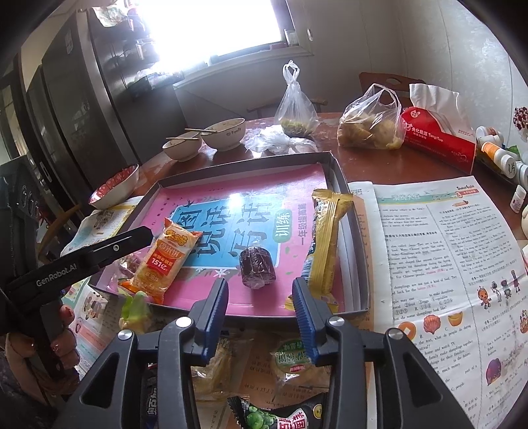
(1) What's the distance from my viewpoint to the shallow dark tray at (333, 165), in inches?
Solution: 9.8 inches
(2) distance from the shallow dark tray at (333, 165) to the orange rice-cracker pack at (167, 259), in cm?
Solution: 23.3 centimetres
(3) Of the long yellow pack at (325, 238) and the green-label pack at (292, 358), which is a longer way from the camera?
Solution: the long yellow pack
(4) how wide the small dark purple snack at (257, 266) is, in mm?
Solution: 27 millimetres
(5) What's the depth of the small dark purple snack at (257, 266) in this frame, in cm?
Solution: 16.0 centimetres
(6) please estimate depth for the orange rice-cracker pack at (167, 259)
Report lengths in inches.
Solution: 7.5 inches
